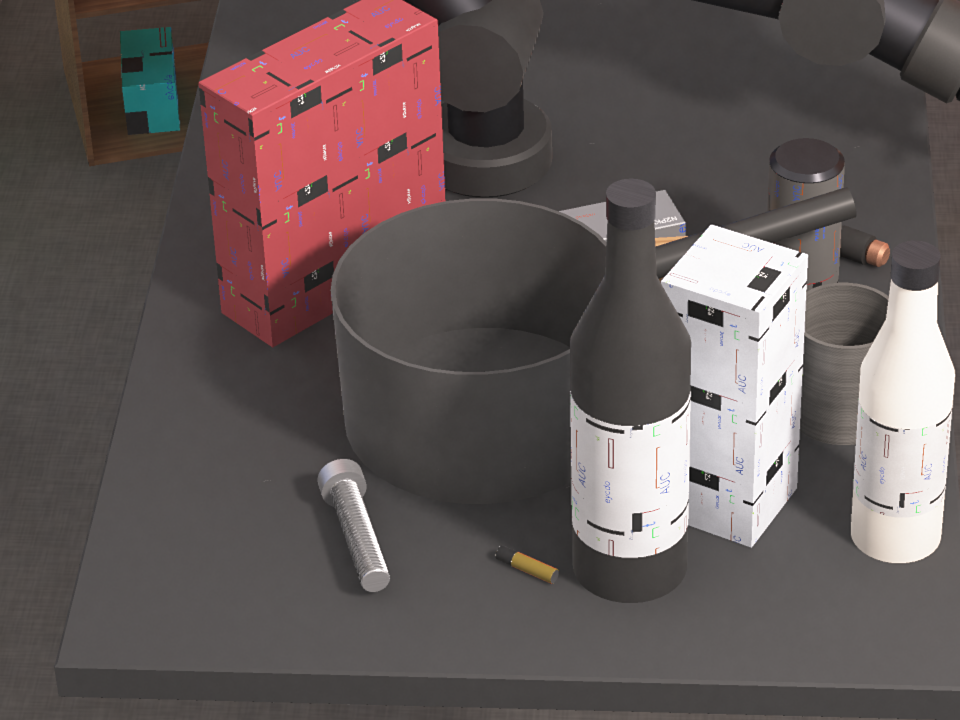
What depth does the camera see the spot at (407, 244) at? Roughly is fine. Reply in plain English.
About 2.2 metres.
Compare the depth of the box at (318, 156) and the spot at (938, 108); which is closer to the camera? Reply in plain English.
The box at (318, 156) is nearer the lens.
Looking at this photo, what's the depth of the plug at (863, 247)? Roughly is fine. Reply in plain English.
The plug at (863, 247) sits about 2.3 metres away.
